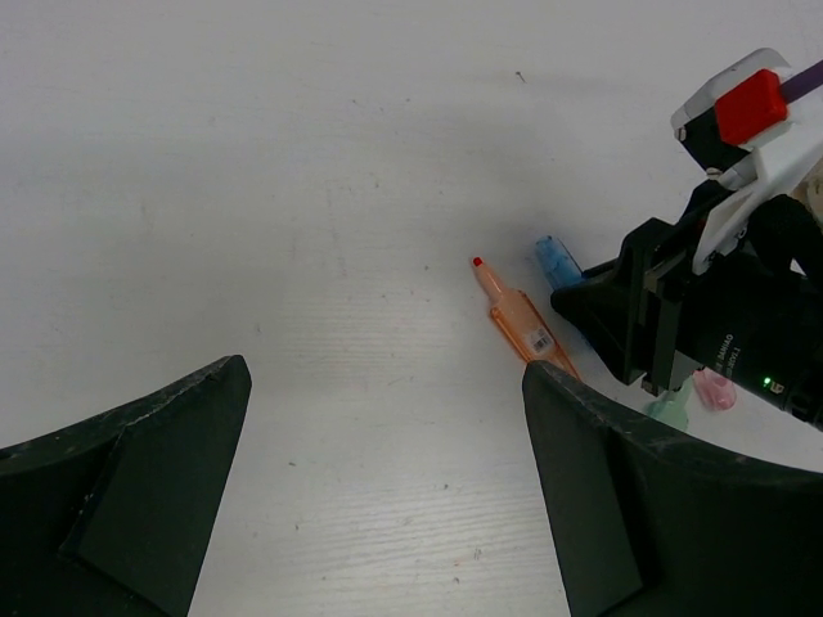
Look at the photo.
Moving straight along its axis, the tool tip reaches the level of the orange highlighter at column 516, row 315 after 12.3 centimetres.
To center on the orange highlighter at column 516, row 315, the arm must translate right.
